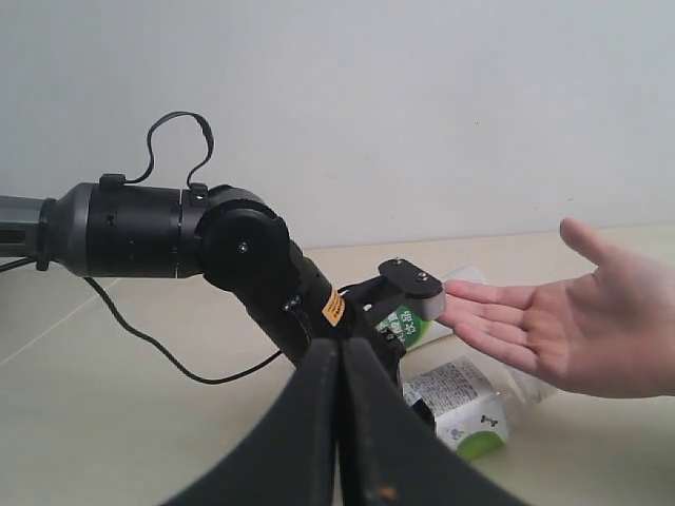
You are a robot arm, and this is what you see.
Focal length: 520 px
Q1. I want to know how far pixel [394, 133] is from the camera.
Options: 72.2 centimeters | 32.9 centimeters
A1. 72.2 centimeters

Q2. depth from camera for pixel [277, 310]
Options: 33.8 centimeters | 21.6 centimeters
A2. 33.8 centimeters

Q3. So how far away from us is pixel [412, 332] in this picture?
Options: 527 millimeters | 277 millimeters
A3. 527 millimeters

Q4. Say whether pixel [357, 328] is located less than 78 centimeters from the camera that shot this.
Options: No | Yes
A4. Yes

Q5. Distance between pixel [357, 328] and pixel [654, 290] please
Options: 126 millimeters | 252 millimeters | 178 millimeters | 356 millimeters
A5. 178 millimeters

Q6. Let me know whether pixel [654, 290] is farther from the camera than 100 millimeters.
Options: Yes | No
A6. Yes

